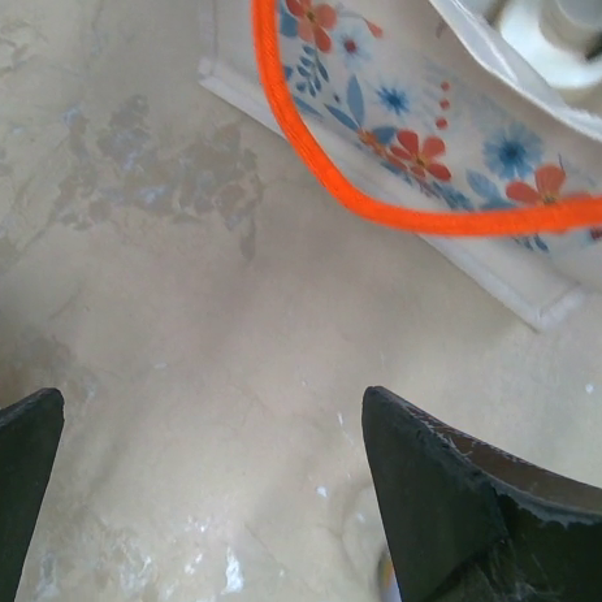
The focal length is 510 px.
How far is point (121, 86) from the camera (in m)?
0.427
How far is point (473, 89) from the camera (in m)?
0.254
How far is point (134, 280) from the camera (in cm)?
40.0
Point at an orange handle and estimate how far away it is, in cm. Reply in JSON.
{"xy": [592, 211], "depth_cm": 20.1}
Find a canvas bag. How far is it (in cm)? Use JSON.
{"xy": [412, 78], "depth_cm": 26.7}
